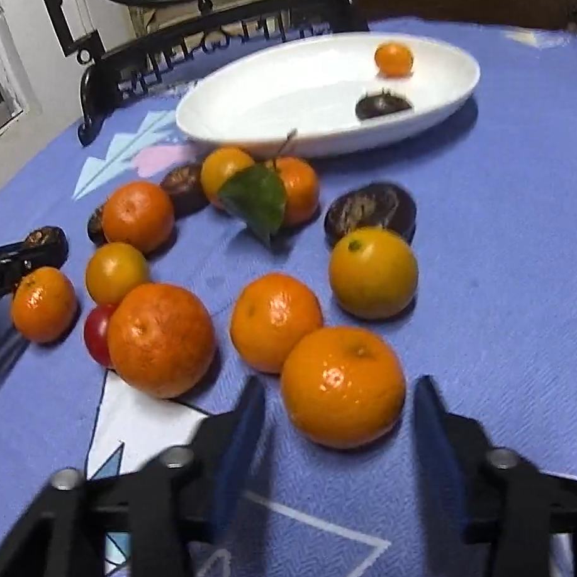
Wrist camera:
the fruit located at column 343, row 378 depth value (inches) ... 4.4
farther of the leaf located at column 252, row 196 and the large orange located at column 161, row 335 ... leaf
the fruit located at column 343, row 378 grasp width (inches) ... 1.5
